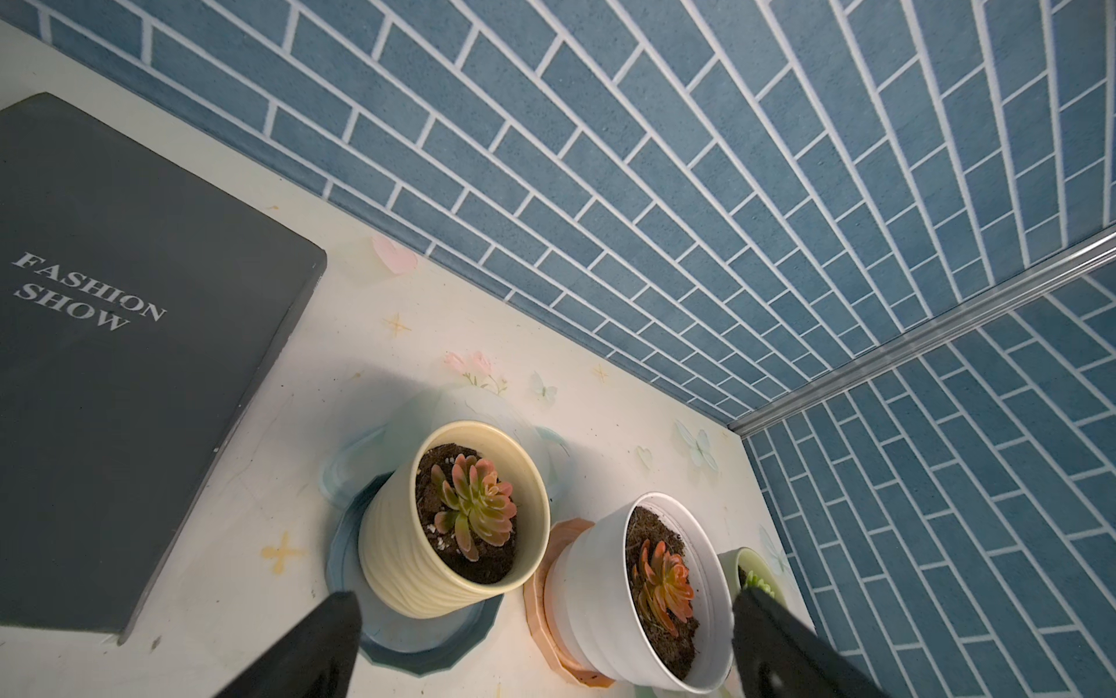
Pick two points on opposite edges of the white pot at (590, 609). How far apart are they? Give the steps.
Actual size ≈ 13.8 cm
Edge pixels: (570, 654), (720, 568)
Apparent size = √((720 − 570)² + (654 − 568)²) = 173 px
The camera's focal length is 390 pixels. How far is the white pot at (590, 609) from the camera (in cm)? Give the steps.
Distance = focal length × actual size / apparent size = 390 × 13.8 / 173 = 31.1 cm
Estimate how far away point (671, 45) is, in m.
0.361
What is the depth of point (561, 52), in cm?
36.4
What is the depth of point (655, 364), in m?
0.719
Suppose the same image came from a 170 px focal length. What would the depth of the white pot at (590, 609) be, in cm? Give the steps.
Distance = focal length × actual size / apparent size = 170 × 13.8 / 173 = 13.6 cm
